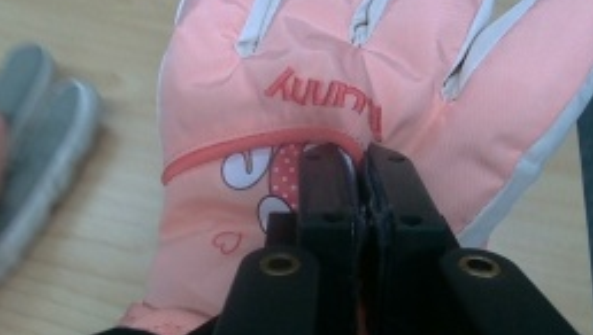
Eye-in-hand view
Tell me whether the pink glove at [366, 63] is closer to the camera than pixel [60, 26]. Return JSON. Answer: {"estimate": true}
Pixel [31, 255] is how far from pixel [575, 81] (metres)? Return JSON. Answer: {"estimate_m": 0.233}
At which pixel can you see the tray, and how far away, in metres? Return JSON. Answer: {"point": null, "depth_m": null}
